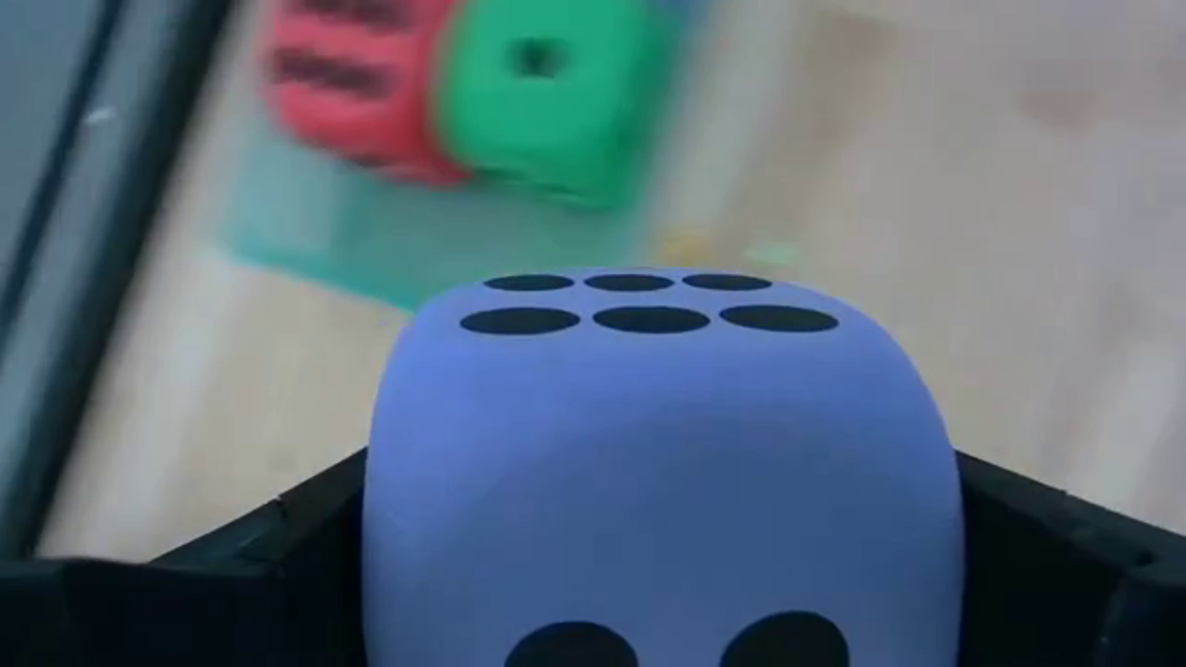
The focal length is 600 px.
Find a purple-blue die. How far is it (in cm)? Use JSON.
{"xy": [664, 478], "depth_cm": 6.2}
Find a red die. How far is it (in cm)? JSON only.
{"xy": [353, 47], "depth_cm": 24.2}
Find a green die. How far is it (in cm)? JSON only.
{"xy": [553, 63], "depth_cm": 23.3}
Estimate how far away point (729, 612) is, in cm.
6.2
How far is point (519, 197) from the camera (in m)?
0.317
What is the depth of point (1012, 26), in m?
0.283
